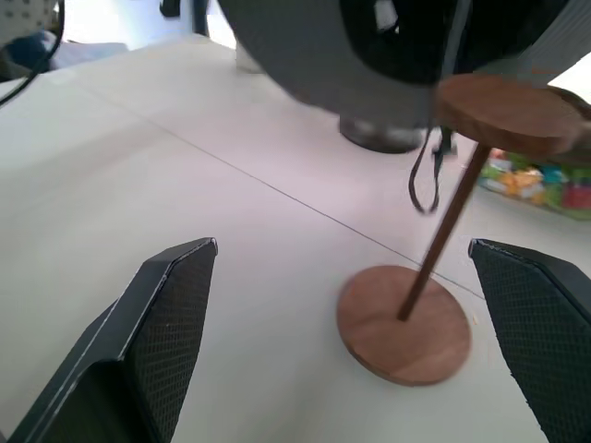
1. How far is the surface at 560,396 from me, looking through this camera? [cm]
6.8
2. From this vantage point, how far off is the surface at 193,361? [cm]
8.2
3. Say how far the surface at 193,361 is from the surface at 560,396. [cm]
7.4
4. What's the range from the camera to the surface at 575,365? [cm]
6.4
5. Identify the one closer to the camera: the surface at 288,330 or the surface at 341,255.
surface at 288,330
